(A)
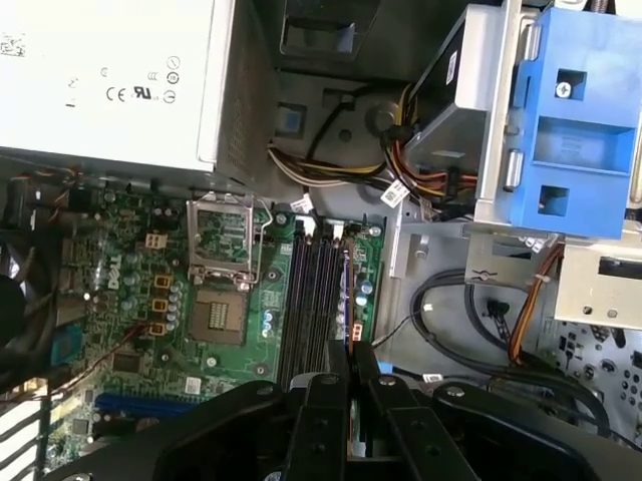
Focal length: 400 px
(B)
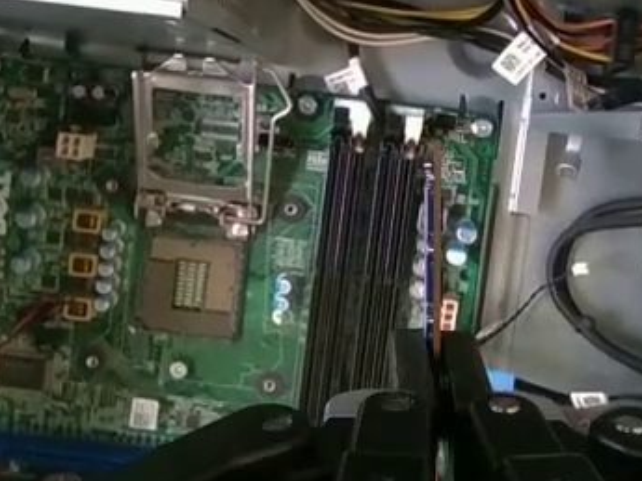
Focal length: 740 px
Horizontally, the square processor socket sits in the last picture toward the left.
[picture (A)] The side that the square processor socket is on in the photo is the left.
